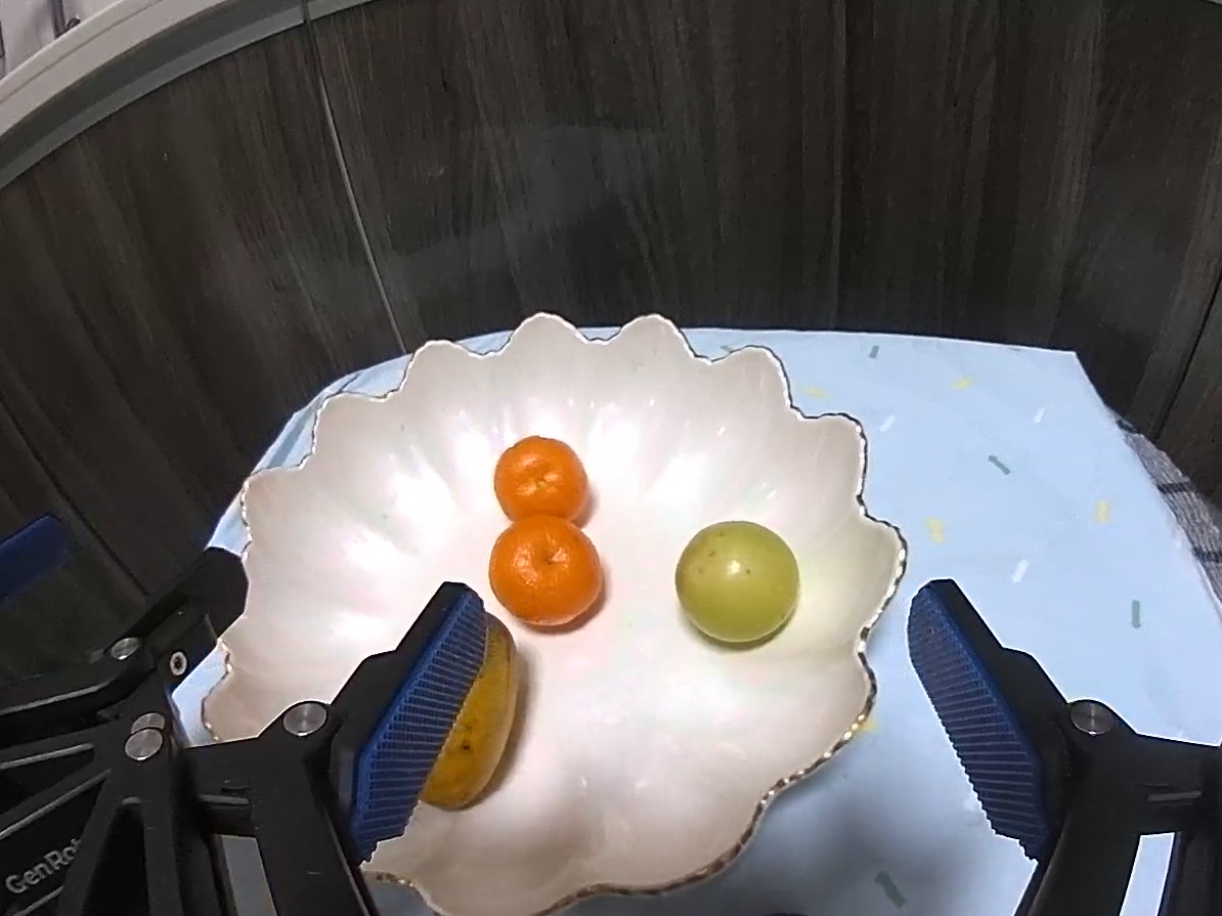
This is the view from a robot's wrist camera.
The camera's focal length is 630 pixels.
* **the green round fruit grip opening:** 1.8 inches
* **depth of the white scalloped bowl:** 8.5 inches
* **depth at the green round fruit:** 8.9 inches
